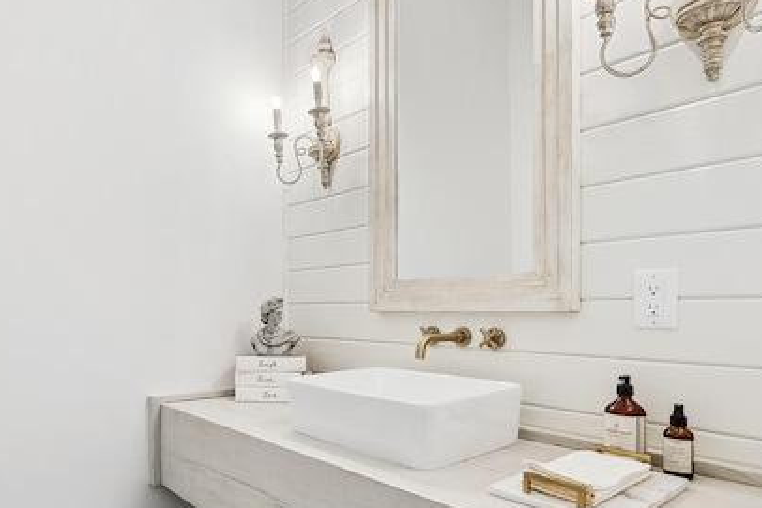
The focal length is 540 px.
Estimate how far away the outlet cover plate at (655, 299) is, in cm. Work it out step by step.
Edges: (655, 269), (655, 328)
Real size ≈ 12.2 cm
Size in the image = 328 - 269 = 59 px
Distance from the camera = focal length × real size / size in the image = 540 × 12.2 / 59 = 111.7 cm
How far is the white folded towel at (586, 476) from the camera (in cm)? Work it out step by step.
Edges: (521, 476), (649, 476)
Real size ≈ 21.4 cm
Size in the image = 649 - 521 = 128 px
Distance from the camera = focal length × real size / size in the image = 540 × 21.4 / 128 = 90.3 cm
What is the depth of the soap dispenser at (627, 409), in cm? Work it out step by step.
Edges: (625, 374), (624, 451)
Real size ≈ 15.4 cm
Size in the image = √((625 - 624)² + (451 - 374)²) = 77 px
Distance from the camera = focal length × real size / size in the image = 540 × 15.4 / 77 = 108.0 cm
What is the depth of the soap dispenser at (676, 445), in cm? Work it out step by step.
Edges: (678, 403), (678, 476)
Real size ≈ 13.9 cm
Size in the image = 476 - 403 = 73 px
Distance from the camera = focal length × real size / size in the image = 540 × 13.9 / 73 = 102.8 cm
